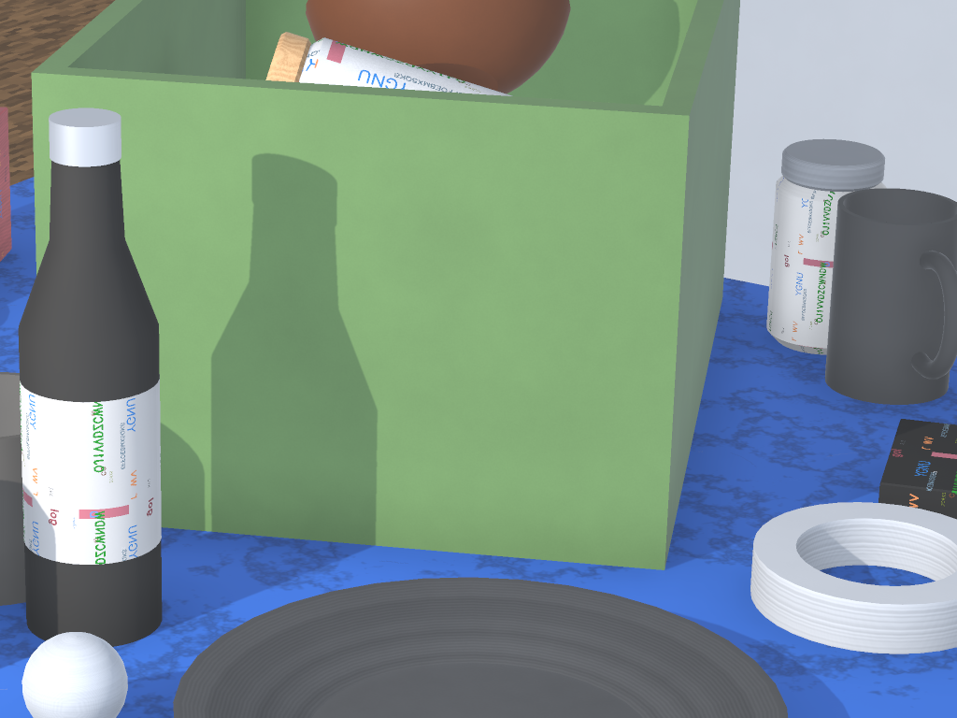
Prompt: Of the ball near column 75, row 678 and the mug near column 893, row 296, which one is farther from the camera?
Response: The mug

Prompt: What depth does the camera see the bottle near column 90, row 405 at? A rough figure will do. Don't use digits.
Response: Four feet

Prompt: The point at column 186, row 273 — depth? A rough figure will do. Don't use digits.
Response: Four feet

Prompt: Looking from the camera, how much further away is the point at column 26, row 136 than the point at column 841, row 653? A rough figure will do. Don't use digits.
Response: Twelve feet

